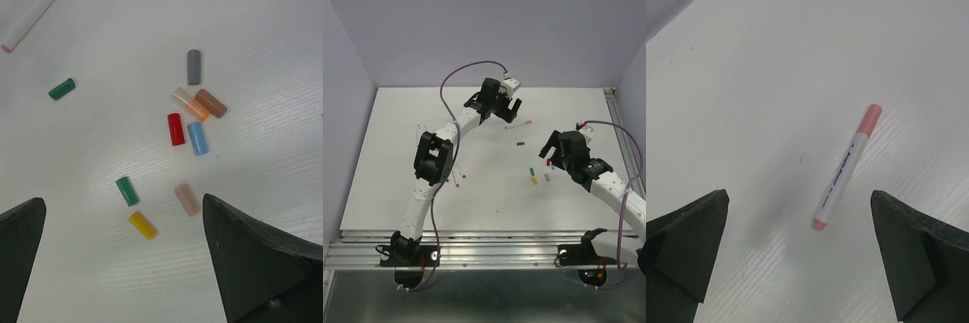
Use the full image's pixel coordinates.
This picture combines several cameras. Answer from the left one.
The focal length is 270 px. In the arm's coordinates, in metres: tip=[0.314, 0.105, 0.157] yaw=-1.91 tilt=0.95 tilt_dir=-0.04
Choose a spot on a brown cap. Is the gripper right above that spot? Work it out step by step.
Brown cap: at (212, 103)
Spot straight below the gripper: (177, 188)
Offset right in the picture ≈ 0.036 m
Offset up in the picture ≈ 0.079 m
Picture right, in the arm's axes = (cos(yaw), sin(yaw)) = (cos(-1.91), sin(-1.91)) = (-0.333, -0.943)
Picture up, in the arm's axes = (-sin(yaw), cos(yaw)) = (0.943, -0.333)
Move = offset right * picture right + offset up * picture up = 0.036 * (-0.333, -0.943) + 0.079 * (0.943, -0.333) = (0.063, -0.060) m
Target = tip + move = (0.314, 0.105) + (0.063, -0.060) = (0.377, 0.045) m
Distance to move = sqrt(0.063^2 + (-0.060)^2) = 0.087 m
Lined up (within 0.02 m)? 0.087 >= 0.02, so no
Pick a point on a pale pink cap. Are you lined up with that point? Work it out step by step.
Pale pink cap: at (186, 199)
Spot straight below the gripper: (177, 188)
Offset right in the picture ≈ 0.009 m
Offset up in the picture ≈ -0.010 m
Picture right, in the arm's axes = (cos(yaw), sin(yaw)) = (cos(-1.91), sin(-1.91)) = (-0.333, -0.943)
Picture up, in the arm's axes = (-sin(yaw), cos(yaw)) = (0.943, -0.333)
Move = offset right * picture right + offset up * picture up = 0.009 * (-0.333, -0.943) + (-0.010) * (0.943, -0.333) = (-0.012, -0.005) m
Target = tip + move = (0.314, 0.105) + (-0.012, -0.005) = (0.302, 0.100) m
Distance to move = sqrt((-0.012)^2 + (-0.005)^2) = 0.013 m
Lined up (within 0.02 m)? 0.013 < 0.02, so yes
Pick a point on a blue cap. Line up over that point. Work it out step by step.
Blue cap: at (198, 138)
Spot straight below the gripper: (177, 188)
Offset right in the picture ≈ 0.022 m
Offset up in the picture ≈ 0.048 m
Picture right, in the arm's axes = (cos(yaw), sin(yaw)) = (cos(-1.91), sin(-1.91)) = (-0.333, -0.943)
Picture up, in the arm's axes = (-sin(yaw), cos(yaw)) = (0.943, -0.333)
Move = offset right * picture right + offset up * picture up = 0.022 * (-0.333, -0.943) + 0.048 * (0.943, -0.333) = (0.038, -0.037) m
Target = tip + move = (0.314, 0.105) + (0.038, -0.037) = (0.352, 0.068) m
Distance to move = sqrt(0.038^2 + (-0.037)^2) = 0.053 m
Lined up before the move (within 0.02 m)? 0.053 >= 0.02, so no
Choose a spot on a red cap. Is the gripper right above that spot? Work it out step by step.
Red cap: at (176, 128)
Spot straight below the gripper: (177, 188)
Offset right in the picture ≈ 0.002 m
Offset up in the picture ≈ 0.059 m
Picture right, in the arm's axes = (cos(yaw), sin(yaw)) = (cos(-1.91), sin(-1.91)) = (-0.333, -0.943)
Picture up, in the arm's axes = (-sin(yaw), cos(yaw)) = (0.943, -0.333)
Move = offset right * picture right + offset up * picture up = 0.002 * (-0.333, -0.943) + 0.059 * (0.943, -0.333) = (0.055, -0.022) m
Target = tip + move = (0.314, 0.105) + (0.055, -0.022) = (0.369, 0.083) m
Distance to move = sqrt(0.055^2 + (-0.022)^2) = 0.059 m
Lined up (within 0.02 m)? 0.059 >= 0.02, so no
